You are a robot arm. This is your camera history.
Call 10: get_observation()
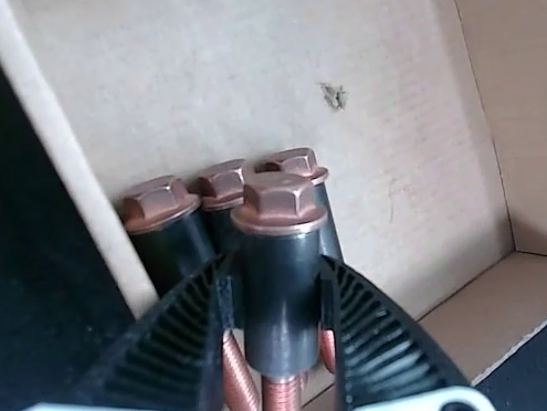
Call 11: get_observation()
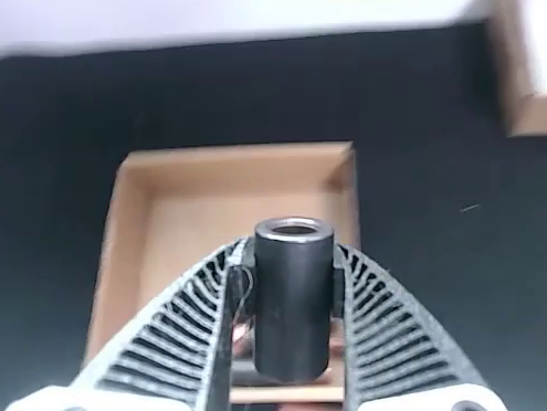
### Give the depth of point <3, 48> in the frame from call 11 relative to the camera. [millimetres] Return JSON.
{"estimate_mm": 462}

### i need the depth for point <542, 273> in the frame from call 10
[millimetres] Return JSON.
{"estimate_mm": 203}

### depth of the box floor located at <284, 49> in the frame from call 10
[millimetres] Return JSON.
{"estimate_mm": 164}

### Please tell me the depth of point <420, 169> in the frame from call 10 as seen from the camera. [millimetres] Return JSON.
{"estimate_mm": 196}

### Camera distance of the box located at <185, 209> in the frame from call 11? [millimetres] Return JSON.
{"estimate_mm": 389}

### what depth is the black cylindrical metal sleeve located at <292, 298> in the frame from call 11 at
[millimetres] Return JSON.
{"estimate_mm": 120}

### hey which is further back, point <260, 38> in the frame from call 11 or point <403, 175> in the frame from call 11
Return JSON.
{"estimate": "point <260, 38> in the frame from call 11"}

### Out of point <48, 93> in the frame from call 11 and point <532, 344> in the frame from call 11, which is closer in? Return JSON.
{"estimate": "point <532, 344> in the frame from call 11"}

